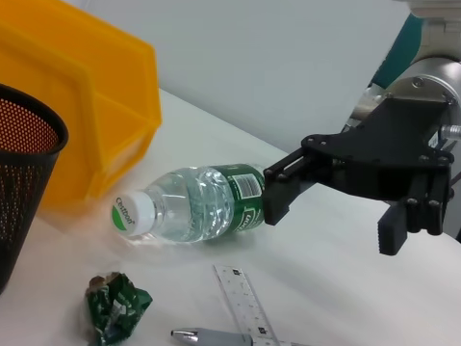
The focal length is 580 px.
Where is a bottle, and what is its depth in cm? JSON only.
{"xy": [197, 203], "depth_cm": 46.0}
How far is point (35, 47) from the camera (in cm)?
39.5
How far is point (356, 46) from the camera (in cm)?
76.7
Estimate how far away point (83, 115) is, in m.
0.40
